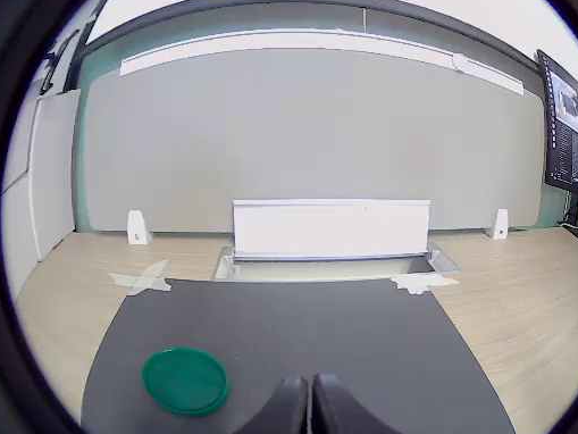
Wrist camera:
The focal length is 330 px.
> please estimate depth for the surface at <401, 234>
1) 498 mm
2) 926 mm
1
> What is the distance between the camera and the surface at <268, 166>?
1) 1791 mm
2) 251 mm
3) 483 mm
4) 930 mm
3
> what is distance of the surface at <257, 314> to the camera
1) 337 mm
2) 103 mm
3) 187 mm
1
